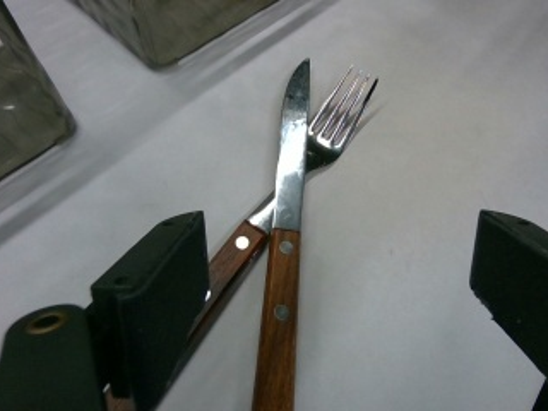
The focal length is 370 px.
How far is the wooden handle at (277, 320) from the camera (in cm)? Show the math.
True size ≈ 1.3 cm
Opposite edges: (262, 319), (295, 322)
Size in the image = √((295 - 262)² + (322 - 319)²) = 33 px
Depth = focal length · true size / size in the image = 370 · 1.3 / 33 = 14.6 cm
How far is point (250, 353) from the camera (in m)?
0.152
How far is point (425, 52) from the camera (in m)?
0.246
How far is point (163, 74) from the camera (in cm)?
20.4
